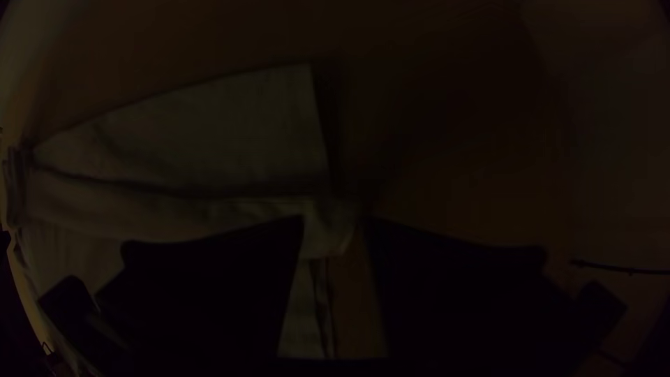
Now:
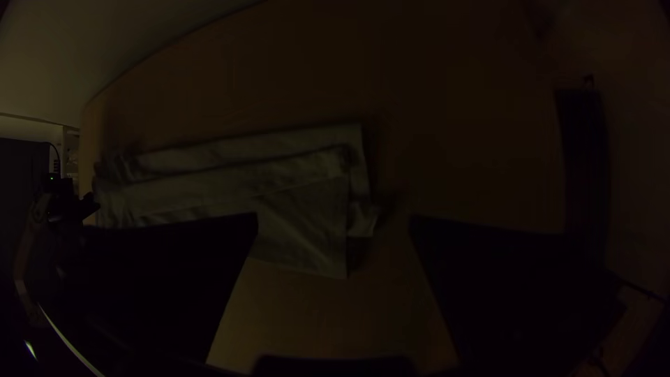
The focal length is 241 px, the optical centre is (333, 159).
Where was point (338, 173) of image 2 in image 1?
[273, 149]
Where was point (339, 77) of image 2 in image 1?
[279, 15]
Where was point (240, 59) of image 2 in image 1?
[154, 10]
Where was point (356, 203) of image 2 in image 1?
[306, 200]
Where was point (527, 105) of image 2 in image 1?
[521, 68]
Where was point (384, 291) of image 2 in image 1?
[365, 339]
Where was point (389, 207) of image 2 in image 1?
[363, 204]
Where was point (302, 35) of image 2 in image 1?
out of view
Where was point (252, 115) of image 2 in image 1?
[152, 74]
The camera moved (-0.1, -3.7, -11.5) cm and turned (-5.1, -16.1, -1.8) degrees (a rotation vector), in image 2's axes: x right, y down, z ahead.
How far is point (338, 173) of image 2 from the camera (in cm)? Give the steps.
Match in image 1: (273, 149)
Lens distortion: small
With the camera's turn undone = (273, 149) rotated by (5.1, 16.1, 1.8) degrees = (342, 127)
Shift in y = 127 - 173 = -46 px
Pixels from centre = 127 - 159 = -32 px
Depth = (focal length * move down - pixels from centre * move ahead) / shift = (241 * (-3.7) - (-32) * (-11.5)) / (-46) = (-891.7 - 368) / (-46) = -1259.7 / (-46) = 27.4 cm
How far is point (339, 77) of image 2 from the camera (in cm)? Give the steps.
Match in image 1: (279, 15)
Lens distortion: too large to triangulate
Depth by eye ~ 28.1 cm
